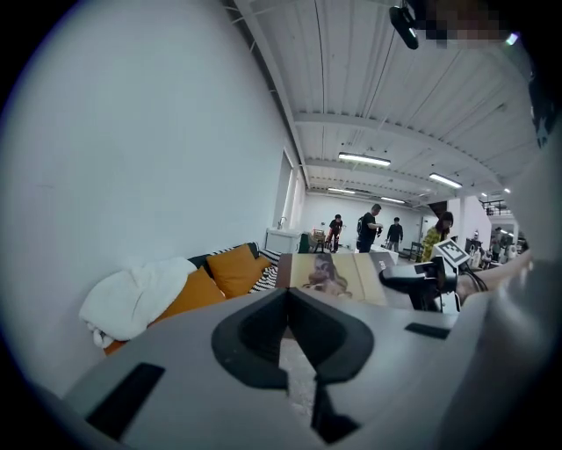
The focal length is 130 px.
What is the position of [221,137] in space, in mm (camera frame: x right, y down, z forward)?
(-466, -667, 861)

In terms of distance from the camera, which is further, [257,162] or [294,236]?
[294,236]

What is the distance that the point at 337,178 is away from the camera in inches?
174.67

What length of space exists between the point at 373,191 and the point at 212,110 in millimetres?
5262

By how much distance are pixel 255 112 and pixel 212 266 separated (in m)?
1.578

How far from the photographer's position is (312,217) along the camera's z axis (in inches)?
187.62

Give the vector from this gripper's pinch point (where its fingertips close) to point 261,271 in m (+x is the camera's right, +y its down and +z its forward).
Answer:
(-0.218, 0.410, 1.155)

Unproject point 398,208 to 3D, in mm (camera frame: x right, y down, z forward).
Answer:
(4528, -615, 4216)

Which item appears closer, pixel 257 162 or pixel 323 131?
pixel 257 162

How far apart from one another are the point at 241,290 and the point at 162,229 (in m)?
0.657

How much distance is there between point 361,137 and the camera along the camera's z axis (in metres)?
2.176

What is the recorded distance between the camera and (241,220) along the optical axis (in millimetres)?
1372

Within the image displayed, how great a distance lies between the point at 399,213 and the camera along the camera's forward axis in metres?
4.206

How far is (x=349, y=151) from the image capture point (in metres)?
2.816

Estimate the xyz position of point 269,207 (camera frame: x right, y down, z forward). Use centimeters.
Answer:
(-21.2, -26.4, 208.8)

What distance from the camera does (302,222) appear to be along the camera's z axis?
15.856 ft

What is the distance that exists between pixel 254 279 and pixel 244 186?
90.8 cm

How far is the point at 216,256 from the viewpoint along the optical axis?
88.3cm

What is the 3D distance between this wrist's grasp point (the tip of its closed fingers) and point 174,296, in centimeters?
63.7

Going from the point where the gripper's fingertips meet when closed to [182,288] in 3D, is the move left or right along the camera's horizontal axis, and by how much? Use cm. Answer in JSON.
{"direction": "left", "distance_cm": 47.9}

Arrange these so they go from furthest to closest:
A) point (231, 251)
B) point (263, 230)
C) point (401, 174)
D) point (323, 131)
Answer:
point (401, 174) > point (323, 131) > point (263, 230) > point (231, 251)

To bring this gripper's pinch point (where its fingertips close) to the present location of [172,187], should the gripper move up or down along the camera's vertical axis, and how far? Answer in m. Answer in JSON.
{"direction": "up", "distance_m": 0.256}

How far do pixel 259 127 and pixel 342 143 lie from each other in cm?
213.9

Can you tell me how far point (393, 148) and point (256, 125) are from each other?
9.542 ft

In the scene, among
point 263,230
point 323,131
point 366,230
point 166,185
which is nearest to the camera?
point 166,185

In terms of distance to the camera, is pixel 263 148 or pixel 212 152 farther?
pixel 263 148

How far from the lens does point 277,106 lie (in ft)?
5.566
